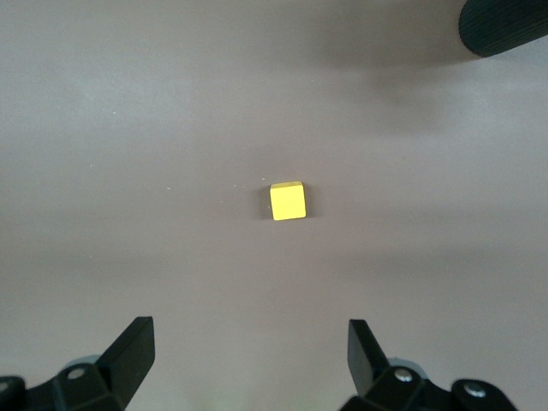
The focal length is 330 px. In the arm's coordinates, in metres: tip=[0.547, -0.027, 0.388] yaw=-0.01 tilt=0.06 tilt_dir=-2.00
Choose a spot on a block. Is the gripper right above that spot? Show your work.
Block: at (287, 200)
Spot straight below the gripper: (272, 209)
Error right in the image ≈ 0.022 m
Error up in the image ≈ 0.013 m
Image right, in the arm's axes = (cos(yaw), sin(yaw)) = (cos(-0.01), sin(-0.01)) = (1.000, -0.010)
Image up, in the arm's axes = (-sin(yaw), cos(yaw)) = (0.010, 1.000)
Move = error right × image right + error up × image up = 0.022 × (1.000, -0.010) + 0.013 × (0.010, 1.000) = (0.022, 0.013) m
New position = tip + move = (0.547, -0.027) + (0.022, 0.013) = (0.569, -0.014) m
Distance to move = √(0.022² + 0.013²) = 0.026 m
Lined up (within 0.02 m)? 0.026 ≥ 0.02, so no
